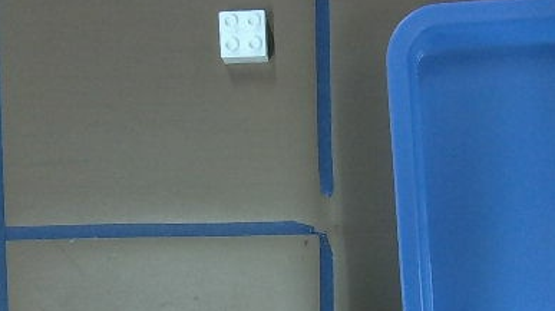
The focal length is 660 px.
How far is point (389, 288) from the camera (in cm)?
49.0
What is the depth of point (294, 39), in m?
0.484
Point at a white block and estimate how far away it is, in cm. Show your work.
Pixel: (241, 29)
Edge pixels: (242, 10), (244, 62)
Size in the image = √((244 − 242)² + (62 − 10)²) = 52 px
Real size ≈ 3.5 cm
Depth = focal length × real size ÷ size in the image = 660 × 3.5 ÷ 52 = 44.4 cm
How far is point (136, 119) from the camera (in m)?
0.487
